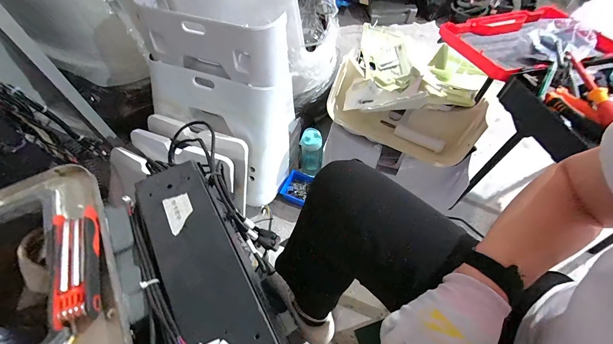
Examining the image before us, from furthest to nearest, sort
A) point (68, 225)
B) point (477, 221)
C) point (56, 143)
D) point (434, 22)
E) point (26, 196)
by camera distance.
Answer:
point (434, 22), point (477, 221), point (56, 143), point (26, 196), point (68, 225)

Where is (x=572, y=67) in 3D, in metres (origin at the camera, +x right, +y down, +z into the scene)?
(0.587, -0.231, 0.605)

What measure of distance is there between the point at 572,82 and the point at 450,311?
64.0 centimetres

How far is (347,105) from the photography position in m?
0.930

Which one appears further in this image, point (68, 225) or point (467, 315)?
point (68, 225)

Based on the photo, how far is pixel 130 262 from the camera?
319 millimetres

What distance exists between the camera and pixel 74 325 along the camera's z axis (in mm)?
270

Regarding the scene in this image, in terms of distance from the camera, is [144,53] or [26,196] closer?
[26,196]

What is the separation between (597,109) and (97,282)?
84.4 cm

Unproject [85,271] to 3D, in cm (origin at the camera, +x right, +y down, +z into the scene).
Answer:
(-22.8, 10.3, 28.3)

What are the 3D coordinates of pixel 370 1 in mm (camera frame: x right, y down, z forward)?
(377, -997, 1601)

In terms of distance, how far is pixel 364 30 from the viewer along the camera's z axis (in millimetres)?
1076

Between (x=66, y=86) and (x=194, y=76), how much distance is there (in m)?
0.390

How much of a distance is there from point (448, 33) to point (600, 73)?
346 millimetres

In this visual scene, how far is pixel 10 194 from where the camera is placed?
35.5 centimetres

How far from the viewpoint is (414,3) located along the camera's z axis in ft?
5.309

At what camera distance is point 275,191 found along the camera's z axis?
953 mm

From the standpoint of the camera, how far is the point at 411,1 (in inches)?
63.34

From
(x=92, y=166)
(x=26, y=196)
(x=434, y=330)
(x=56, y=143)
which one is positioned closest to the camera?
(x=434, y=330)

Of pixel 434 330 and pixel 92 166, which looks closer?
pixel 434 330

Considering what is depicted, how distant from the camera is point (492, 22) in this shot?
0.788 meters

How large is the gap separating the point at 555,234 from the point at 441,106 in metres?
0.626

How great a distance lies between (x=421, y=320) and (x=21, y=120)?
93.8cm
